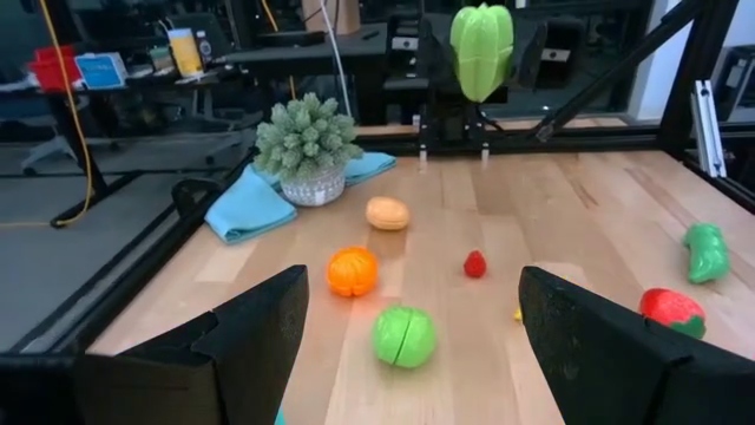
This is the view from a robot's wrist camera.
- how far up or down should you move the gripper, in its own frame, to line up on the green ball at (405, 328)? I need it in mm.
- The up/down offset of the green ball at (405, 328) from the tool axis, in the gripper's own frame, is 126 mm down.
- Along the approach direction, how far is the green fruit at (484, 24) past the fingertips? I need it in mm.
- Approx. 236 mm.
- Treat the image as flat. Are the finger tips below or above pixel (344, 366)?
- In the image, the finger tips are above pixel (344, 366).
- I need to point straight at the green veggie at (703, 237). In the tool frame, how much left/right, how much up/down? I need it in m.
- Shift 0.314 m to the right and 0.095 m down.
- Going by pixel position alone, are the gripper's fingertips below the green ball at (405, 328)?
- No.
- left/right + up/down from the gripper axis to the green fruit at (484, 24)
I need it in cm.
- The in-plane displacement from the gripper axis to the green fruit at (484, 24) amounts to 7.0 cm to the right and 9.6 cm up.
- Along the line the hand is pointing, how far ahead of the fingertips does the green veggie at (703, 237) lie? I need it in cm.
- The green veggie at (703, 237) is 25.5 cm ahead.
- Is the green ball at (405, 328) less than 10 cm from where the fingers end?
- No
